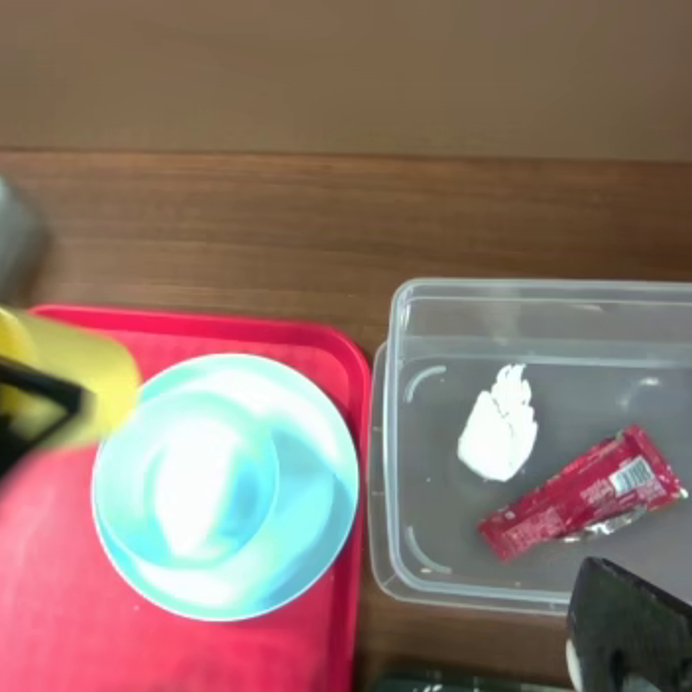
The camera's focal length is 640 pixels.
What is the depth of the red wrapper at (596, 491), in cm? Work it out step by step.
Real size ~ 13.2 cm
Opposite edges: (491, 544), (663, 458)
Size in pixels = sqrt((663 - 491)**2 + (544 - 458)**2) = 192 px
Depth = focal length * real size / size in pixels = 640 * 13.2 / 192 = 44.0 cm
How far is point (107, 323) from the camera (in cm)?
51.4
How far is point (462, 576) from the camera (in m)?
0.416
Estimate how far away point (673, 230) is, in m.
0.508
